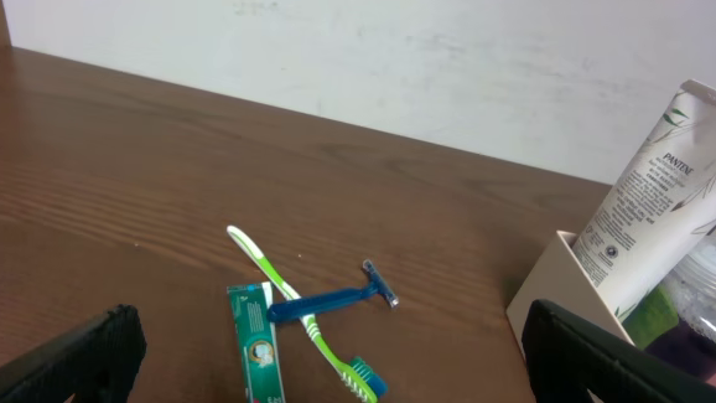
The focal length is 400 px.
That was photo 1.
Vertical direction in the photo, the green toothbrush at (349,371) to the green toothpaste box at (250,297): up.
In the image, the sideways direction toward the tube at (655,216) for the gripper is right.
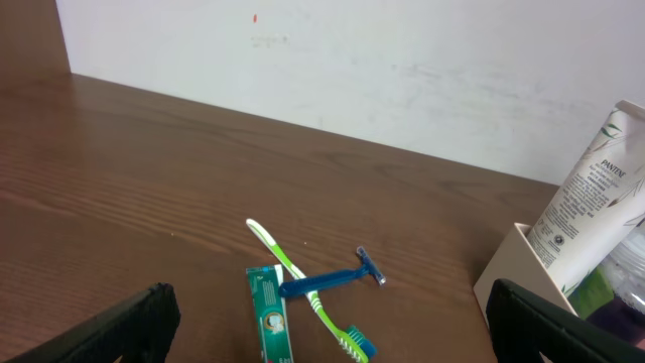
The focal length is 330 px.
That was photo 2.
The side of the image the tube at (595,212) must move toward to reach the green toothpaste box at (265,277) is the left.
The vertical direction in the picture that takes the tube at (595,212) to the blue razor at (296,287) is down.
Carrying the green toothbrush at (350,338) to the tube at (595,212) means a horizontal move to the right in the frame.
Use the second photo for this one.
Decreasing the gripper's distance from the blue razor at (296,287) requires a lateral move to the left.
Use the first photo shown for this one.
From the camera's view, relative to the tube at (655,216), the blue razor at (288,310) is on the left.
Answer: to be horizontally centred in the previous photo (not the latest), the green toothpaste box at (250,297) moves right.
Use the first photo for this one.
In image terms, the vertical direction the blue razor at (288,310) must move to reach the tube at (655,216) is up.
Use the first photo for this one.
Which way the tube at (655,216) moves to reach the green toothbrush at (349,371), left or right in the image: left.
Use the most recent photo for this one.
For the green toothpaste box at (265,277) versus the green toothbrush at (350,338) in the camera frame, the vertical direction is up.
